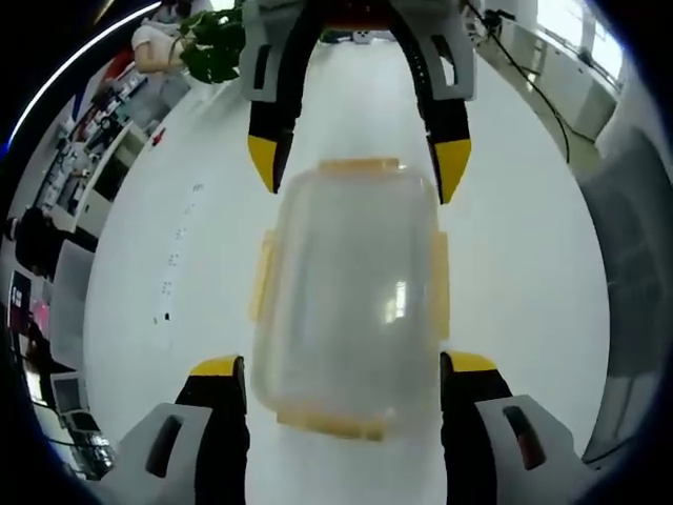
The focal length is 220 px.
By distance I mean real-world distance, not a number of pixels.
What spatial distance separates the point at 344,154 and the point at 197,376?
0.864ft

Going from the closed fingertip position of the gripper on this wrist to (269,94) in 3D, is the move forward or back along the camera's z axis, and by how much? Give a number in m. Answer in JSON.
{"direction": "back", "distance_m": 0.029}

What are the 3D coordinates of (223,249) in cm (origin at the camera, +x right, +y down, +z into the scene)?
(-14.2, -0.5, 24.1)

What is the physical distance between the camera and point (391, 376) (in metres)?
0.162

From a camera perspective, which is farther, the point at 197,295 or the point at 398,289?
the point at 197,295

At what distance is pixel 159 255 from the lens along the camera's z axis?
0.272m

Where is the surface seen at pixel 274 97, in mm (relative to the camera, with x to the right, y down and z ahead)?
(-37, -86, 97)

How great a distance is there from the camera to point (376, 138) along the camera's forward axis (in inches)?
10.11

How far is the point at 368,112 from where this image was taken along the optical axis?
0.924ft

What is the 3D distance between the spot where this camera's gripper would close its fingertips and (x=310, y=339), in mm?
72

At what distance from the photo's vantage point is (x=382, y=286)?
191 mm

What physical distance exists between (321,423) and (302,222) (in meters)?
0.199

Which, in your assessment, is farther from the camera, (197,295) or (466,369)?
(197,295)

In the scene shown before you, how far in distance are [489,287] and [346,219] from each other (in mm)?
154

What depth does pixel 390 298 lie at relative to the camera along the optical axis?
0.186 m

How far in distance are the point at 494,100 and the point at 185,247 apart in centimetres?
56.0

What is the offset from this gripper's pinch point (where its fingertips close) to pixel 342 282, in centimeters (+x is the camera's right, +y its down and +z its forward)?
(0.3, -2.5, 7.5)

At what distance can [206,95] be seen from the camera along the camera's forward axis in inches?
18.90

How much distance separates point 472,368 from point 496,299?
115 mm

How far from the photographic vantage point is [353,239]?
213 mm

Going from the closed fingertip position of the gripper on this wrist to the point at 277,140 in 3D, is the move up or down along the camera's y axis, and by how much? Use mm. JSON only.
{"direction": "up", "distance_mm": 117}

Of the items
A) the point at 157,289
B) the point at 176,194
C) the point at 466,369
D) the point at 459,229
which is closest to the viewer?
the point at 466,369

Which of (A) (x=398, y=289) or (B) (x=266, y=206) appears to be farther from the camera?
(B) (x=266, y=206)

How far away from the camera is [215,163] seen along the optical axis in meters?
0.315

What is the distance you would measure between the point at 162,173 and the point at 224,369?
53.3 cm

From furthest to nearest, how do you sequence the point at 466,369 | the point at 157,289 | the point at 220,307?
the point at 157,289 → the point at 220,307 → the point at 466,369

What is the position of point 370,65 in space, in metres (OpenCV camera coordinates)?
(0.061, -0.403, 0.349)
